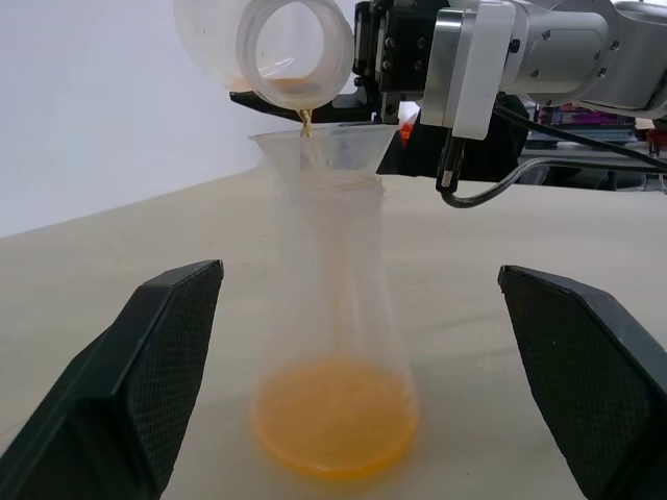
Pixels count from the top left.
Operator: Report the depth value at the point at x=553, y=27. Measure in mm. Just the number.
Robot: 190
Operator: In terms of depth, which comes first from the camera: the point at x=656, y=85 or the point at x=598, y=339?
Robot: point at x=598, y=339
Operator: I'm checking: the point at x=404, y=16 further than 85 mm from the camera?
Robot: Yes.
